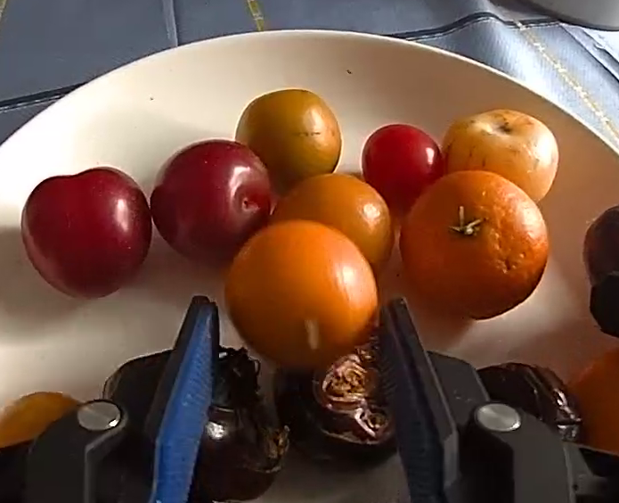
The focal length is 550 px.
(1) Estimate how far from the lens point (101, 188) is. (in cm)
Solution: About 15.0 centimeters
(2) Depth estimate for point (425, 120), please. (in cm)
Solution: About 21.4 centimeters
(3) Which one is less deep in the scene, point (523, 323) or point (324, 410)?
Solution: Point (324, 410)
